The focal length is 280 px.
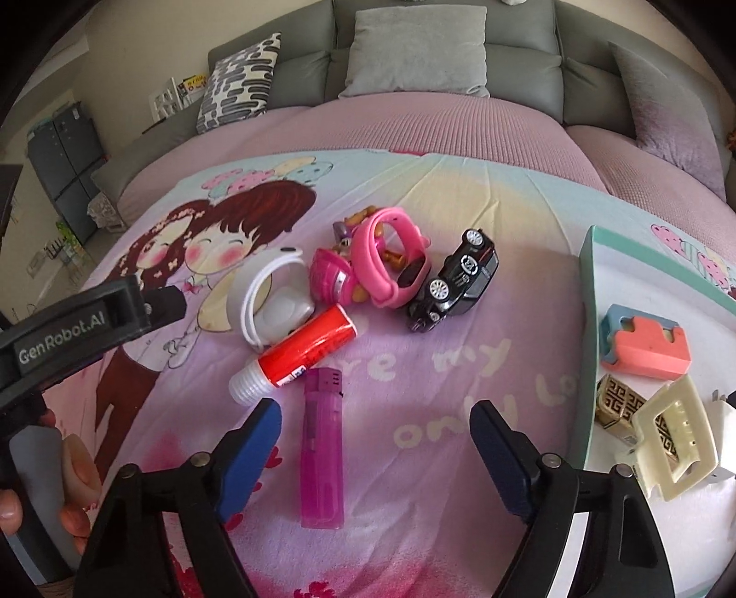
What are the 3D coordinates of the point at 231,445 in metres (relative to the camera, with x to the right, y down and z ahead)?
(-0.046, 0.039, 0.077)

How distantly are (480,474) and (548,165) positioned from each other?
0.39 metres

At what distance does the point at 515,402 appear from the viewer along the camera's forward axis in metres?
0.12

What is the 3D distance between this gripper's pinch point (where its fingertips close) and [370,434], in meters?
0.02

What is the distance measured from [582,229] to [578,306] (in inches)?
3.61

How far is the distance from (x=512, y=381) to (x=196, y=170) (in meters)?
0.78

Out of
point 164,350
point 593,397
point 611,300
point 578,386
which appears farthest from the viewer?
point 164,350

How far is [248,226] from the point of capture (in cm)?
23.8

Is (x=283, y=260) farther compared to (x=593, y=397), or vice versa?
(x=283, y=260)

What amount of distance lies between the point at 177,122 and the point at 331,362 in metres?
1.52

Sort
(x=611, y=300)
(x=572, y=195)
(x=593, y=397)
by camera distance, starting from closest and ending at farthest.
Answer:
(x=593, y=397) < (x=611, y=300) < (x=572, y=195)

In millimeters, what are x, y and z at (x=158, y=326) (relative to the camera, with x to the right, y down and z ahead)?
(-101, 1, 105)

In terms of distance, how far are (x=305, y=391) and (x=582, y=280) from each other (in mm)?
187

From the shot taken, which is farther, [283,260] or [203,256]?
[203,256]

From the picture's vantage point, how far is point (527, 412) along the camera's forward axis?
0.394 ft

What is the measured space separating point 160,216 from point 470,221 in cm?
41.3

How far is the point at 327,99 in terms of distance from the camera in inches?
29.88

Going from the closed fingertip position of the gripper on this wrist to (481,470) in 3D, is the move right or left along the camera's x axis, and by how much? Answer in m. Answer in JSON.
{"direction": "right", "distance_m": 0.048}

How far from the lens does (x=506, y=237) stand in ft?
0.61

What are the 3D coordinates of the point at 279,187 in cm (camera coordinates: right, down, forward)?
(-10.3, -15.2, 27.4)

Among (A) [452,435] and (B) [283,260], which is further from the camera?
(B) [283,260]

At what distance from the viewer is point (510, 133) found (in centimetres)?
34.0

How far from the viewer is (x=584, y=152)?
1.306 ft

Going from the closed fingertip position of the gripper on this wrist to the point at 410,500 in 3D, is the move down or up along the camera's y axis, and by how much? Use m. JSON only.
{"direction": "down", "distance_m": 0.041}

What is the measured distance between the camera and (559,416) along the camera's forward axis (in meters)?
0.11

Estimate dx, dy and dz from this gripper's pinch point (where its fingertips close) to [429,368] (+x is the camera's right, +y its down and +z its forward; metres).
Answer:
(0.028, -0.014, 0.014)

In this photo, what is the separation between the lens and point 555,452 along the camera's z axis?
10.5 centimetres
